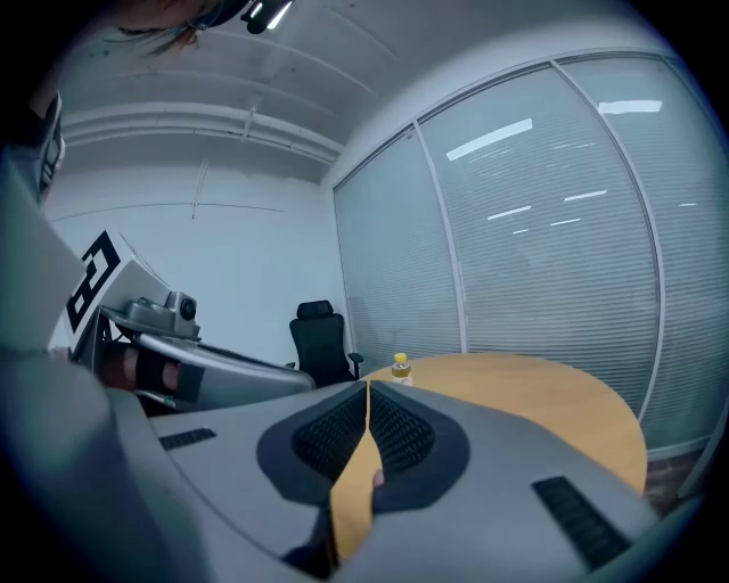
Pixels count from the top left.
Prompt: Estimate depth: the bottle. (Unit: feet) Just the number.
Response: 1.8

